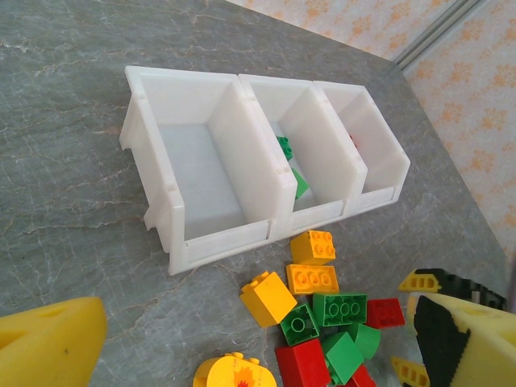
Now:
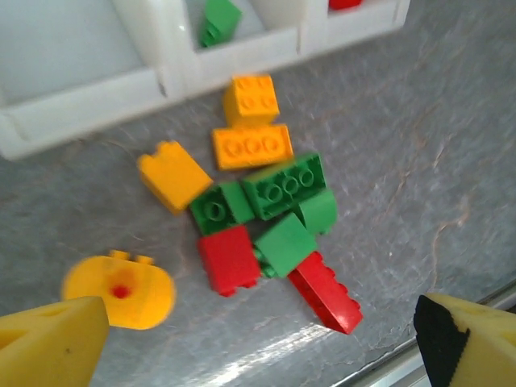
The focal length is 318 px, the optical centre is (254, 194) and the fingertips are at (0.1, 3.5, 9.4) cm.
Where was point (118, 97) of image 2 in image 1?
[244, 237]
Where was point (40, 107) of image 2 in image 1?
[205, 241]
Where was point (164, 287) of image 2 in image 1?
[270, 385]
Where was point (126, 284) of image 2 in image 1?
[247, 381]
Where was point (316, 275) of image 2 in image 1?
[364, 383]
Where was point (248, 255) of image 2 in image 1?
[323, 364]
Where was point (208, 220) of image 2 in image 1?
[292, 332]
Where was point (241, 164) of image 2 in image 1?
[306, 290]
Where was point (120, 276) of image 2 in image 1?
[242, 373]
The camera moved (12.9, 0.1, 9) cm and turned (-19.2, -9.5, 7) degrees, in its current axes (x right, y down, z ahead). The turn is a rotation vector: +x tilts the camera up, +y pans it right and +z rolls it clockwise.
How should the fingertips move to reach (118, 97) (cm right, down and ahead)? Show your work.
Match in image 1: (244, 237)
Lens distortion: small
Without the rotation = (244, 237) rotated by (19.2, 9.5, -7) degrees = (296, 127)
Parallax in x = 296 − 118 = 178 px
Pixels from centre = 296 − 254 = 42 px
Depth = (focal length × move right − pixels from centre × move ahead) ÷ parallax = (318 × 12.9 − 42 × 9) ÷ 178 = (4102.2 − 378) ÷ 178 = 3724.2 ÷ 178 = 20.9 cm
Right of the camera = (x − centre x) × depth ÷ focal length = (118 − 254) × 20.9 ÷ 318 = -8.9 cm
Down from the camera = (y − centre y) × depth ÷ focal length = (97 − 194) × 20.9 ÷ 318 = -6.4 cm
From the fingertips = (right, down, depth) − fingertips = (-8.9, -6.4, 20.9) − (0.1, 3.5, 9.4) = (-9.0, -9.9, 11.5) cm
Would the fingertips close on that exact spot? no
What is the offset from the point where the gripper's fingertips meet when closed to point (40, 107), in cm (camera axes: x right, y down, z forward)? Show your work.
Match in image 1: (205, 241)
Lens distortion: small
Without the rotation = (205, 241) rotated by (19.2, 9.5, -7) degrees = (258, 136)
Parallax in x = 258 − 40 = 218 px
Pixels from centre = 258 − 254 = 4 px
Depth = (focal length × move right − pixels from centre × move ahead) ÷ parallax = (318 × 12.9 − 4 × 9) ÷ 218 = (4102.2 − 36) ÷ 218 = 4066.2 ÷ 218 = 18.7 cm
Right of the camera = (x − centre x) × depth ÷ focal length = (40 − 254) × 18.7 ÷ 318 = -12.6 cm
Down from the camera = (y − centre y) × depth ÷ focal length = (107 − 194) × 18.7 ÷ 318 = -5.1 cm
From the fingertips = (right, down, depth) − fingertips = (-12.6, -5.1, 18.7) − (0.1, 3.5, 9.4) = (-12.7, -8.6, 9.3) cm
Would the fingertips close on that exact spot? no
